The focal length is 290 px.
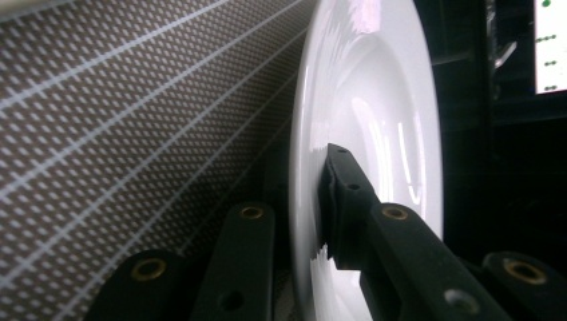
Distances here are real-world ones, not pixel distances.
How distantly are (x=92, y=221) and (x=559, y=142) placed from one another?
1.670 meters

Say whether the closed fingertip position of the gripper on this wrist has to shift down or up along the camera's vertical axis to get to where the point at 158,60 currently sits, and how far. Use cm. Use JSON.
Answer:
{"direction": "up", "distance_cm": 3.4}

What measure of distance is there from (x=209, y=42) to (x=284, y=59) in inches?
1.63

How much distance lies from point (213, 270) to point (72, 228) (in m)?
0.033

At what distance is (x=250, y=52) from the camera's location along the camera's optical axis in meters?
0.109

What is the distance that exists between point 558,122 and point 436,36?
64.8 cm

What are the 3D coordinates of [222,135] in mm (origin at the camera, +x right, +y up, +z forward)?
(-20, 8, 96)

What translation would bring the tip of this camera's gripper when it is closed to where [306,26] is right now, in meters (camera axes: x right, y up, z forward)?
(0.003, 0.071, 0.027)

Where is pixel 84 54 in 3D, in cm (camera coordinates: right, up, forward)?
(-4.5, 2.4, 6.5)

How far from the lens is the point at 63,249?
6.0 centimetres

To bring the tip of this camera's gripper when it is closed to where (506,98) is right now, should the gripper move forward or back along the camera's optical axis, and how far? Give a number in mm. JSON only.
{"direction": "forward", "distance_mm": 1324}

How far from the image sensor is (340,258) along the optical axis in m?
0.081

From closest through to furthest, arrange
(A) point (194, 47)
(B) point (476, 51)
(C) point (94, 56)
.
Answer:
(C) point (94, 56) < (A) point (194, 47) < (B) point (476, 51)

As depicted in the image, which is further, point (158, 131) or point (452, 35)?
point (452, 35)

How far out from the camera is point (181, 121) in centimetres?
8.4

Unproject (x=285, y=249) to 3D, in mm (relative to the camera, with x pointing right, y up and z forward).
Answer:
(1, -24, 79)

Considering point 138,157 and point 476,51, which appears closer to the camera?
point 138,157

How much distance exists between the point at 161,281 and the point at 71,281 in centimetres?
2.5

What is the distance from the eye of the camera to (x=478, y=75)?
1087mm

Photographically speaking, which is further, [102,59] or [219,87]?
[219,87]

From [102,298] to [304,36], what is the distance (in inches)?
5.03

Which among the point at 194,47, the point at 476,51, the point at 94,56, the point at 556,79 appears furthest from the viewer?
the point at 556,79

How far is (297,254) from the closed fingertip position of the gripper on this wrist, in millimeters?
43

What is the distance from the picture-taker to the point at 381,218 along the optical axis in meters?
0.069

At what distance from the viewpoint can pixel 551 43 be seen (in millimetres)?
1220

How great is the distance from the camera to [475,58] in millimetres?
1052

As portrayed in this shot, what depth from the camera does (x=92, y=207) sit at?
6.5 centimetres
